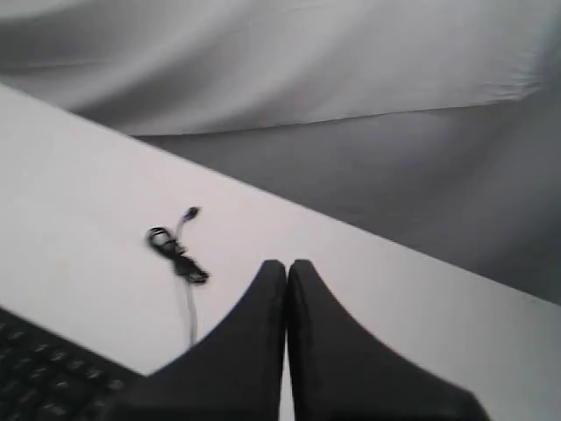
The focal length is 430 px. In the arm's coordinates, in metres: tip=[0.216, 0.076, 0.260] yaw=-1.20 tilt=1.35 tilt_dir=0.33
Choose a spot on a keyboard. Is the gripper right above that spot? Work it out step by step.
Keyboard: pixel (53, 381)
Going straight down, the gripper lands: below the image
Gap right in the image ≈ -0.137 m
Gap up in the image ≈ 0.136 m
Image right, in the arm's axes = (cos(yaw), sin(yaw)) = (cos(-1.20), sin(-1.20)) = (0.362, -0.932)
Image up, in the arm's axes = (-sin(yaw), cos(yaw)) = (0.932, 0.362)
Move = gap right * image right + gap up * image up = -0.137 * (0.362, -0.932) + 0.136 * (0.932, 0.362) = (0.077, 0.177) m
Target = tip + move = (0.216, 0.076) + (0.077, 0.177) = (0.293, 0.253) m
Distance to move = sqrt(0.077^2 + 0.177^2) = 0.193 m
Lined up (within 0.02 m)? 0.193 >= 0.02, so no
